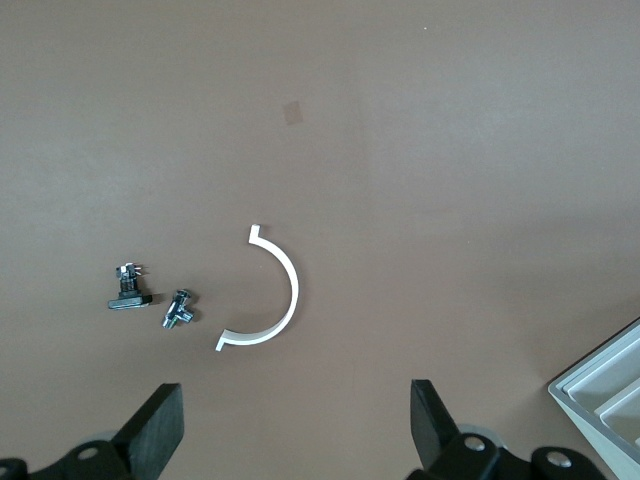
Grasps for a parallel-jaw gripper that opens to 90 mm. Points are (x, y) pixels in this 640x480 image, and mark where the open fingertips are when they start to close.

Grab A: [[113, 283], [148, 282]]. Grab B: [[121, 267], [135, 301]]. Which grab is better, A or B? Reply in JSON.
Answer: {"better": "A", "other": "finger_hits_object"}

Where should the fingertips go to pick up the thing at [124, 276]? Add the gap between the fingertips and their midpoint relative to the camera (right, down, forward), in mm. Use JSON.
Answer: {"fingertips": [[117, 260], [145, 313]], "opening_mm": 89, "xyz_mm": [-284, 63, 571]}

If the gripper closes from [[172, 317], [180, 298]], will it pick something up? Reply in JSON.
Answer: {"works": false, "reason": "too_narrow"}

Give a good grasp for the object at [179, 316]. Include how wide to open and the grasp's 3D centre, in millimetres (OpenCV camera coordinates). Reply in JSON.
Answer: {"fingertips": [[164, 333], [189, 282]], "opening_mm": 89, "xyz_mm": [-218, 95, 576]}

